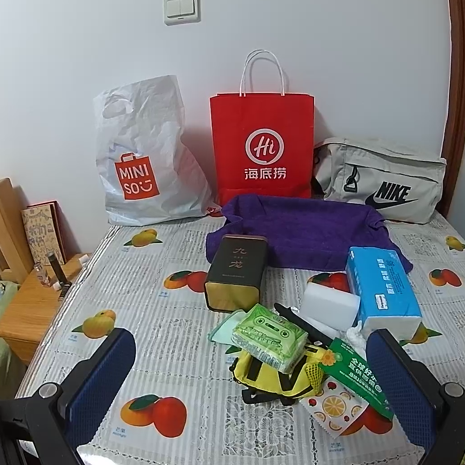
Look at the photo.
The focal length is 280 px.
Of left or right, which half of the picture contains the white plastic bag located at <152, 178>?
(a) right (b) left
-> (b)
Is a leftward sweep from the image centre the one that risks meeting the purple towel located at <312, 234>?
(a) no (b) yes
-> (a)
